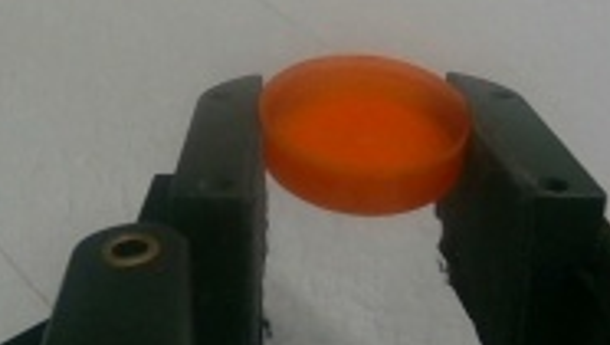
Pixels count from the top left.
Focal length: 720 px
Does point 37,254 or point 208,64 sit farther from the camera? point 208,64
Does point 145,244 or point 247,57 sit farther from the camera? point 247,57
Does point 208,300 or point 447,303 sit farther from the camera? point 447,303
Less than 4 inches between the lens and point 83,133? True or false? false
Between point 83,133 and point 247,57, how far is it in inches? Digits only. 1.8
